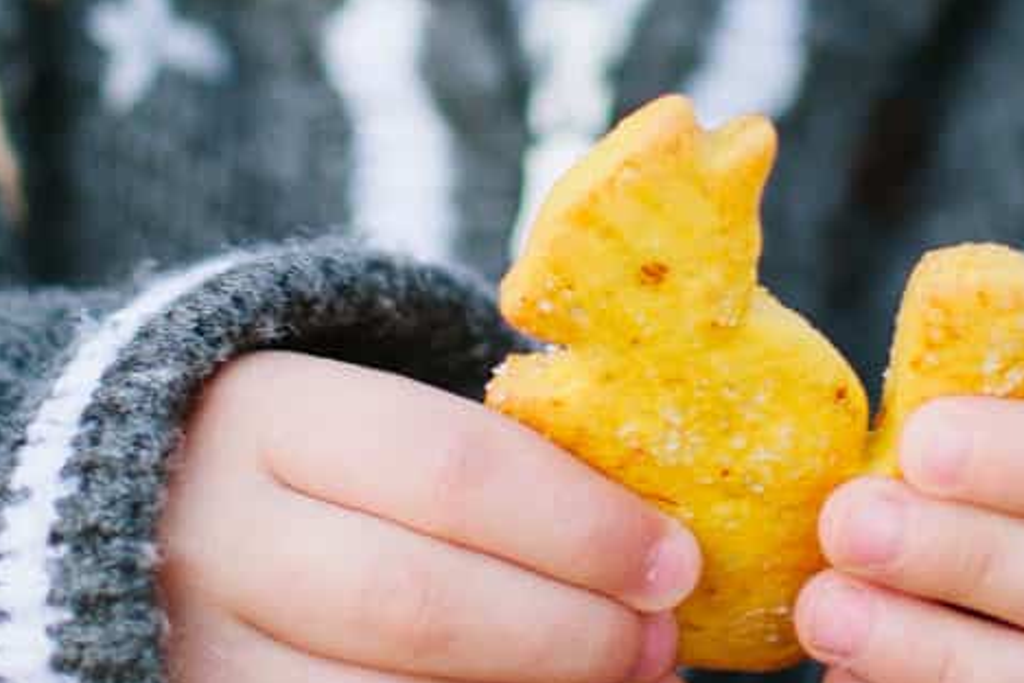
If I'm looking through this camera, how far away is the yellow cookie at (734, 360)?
about 31.0 centimetres

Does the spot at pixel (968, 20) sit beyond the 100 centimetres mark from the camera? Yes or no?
no

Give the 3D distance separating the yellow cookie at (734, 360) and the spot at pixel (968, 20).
about 15.7 centimetres

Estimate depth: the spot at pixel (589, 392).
about 31.1 centimetres

